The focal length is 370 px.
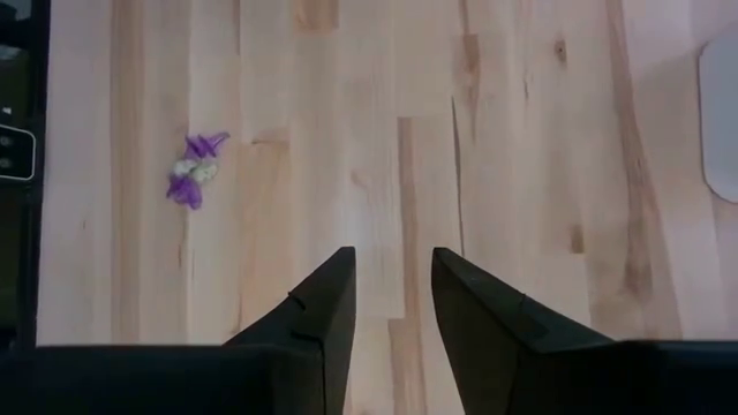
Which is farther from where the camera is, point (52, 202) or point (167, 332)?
point (52, 202)

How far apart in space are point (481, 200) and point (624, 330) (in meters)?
0.134

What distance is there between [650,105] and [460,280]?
0.281m

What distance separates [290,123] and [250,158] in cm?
4.3

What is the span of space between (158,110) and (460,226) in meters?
0.273

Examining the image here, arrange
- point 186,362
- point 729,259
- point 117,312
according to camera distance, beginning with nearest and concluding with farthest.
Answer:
point 186,362, point 729,259, point 117,312

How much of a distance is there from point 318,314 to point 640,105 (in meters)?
0.308

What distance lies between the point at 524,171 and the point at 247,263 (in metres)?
0.226

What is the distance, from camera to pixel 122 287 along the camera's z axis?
0.312 meters

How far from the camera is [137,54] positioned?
13.02 inches

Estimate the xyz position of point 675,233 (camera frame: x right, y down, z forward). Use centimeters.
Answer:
(21.8, 2.0, 26.2)

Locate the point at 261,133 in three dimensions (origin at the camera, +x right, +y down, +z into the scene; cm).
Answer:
(-8.7, -5.9, 30.9)

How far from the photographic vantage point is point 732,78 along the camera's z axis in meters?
0.256

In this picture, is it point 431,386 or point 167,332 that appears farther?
point 167,332

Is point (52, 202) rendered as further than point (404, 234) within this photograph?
Yes

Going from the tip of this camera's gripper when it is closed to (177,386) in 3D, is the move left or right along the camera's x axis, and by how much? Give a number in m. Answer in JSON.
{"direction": "left", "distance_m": 0.028}

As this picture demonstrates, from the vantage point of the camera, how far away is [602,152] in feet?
0.896

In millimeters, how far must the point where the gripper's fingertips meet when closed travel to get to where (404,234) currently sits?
178

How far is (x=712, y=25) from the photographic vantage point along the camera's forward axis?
271 millimetres

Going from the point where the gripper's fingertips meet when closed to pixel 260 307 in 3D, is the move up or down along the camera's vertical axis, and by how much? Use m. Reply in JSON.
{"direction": "down", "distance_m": 0.063}

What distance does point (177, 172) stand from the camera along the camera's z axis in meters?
0.307

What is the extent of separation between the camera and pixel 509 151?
0.925 ft

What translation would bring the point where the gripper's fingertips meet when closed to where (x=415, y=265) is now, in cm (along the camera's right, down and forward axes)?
(2.7, 2.8, 17.4)

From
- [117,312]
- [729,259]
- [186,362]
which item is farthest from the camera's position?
[117,312]

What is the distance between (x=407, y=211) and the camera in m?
0.288

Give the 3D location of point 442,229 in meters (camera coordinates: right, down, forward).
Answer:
(0.057, 0.019, 0.283)

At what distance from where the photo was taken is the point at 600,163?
0.895ft
